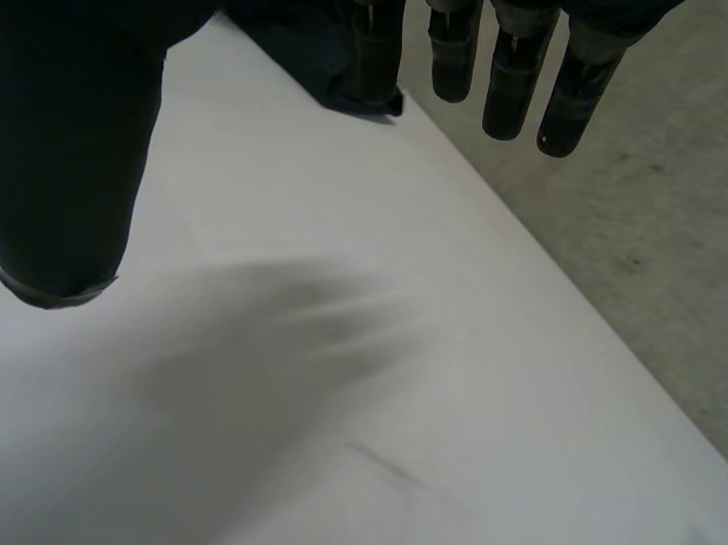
The distance between the lens and the point at 278,412 is 20 cm.
The distance between the lens and the point at 184,293 is 21 cm.
The distance between the lens and the point at 416,274 is 35 cm.
The distance between the lens and the point at 718,114 is 52 cm.
The distance between the lens and the point at 125,343 is 17 cm.
